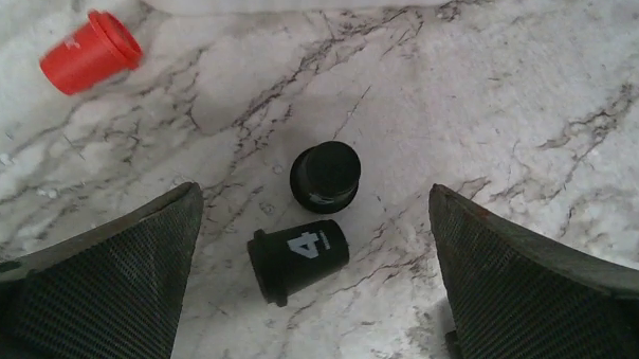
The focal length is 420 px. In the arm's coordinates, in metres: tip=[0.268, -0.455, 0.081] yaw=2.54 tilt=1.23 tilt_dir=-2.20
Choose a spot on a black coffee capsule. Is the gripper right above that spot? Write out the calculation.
Black coffee capsule: pixel (291, 257)
Spot straight below the gripper: (292, 224)
Gap right in the picture ≈ -0.001 m
Gap up in the picture ≈ -0.020 m
Picture right, in the arm's axes = (cos(yaw), sin(yaw)) = (cos(2.54), sin(2.54)) = (-0.824, 0.566)
Picture up, in the arm's axes = (-sin(yaw), cos(yaw)) = (-0.566, -0.824)
Move = gap right × picture right + gap up × picture up = -0.001 × (-0.824, 0.566) + (-0.020) × (-0.566, -0.824) = (0.012, 0.016) m
Target = tip + move = (0.268, -0.455) + (0.012, 0.016) = (0.280, -0.439) m
Distance to move = √(0.012² + 0.016²) = 0.02000 m
Lined up (within 0.02 m)? 0.02000 ≥ 0.02, so no
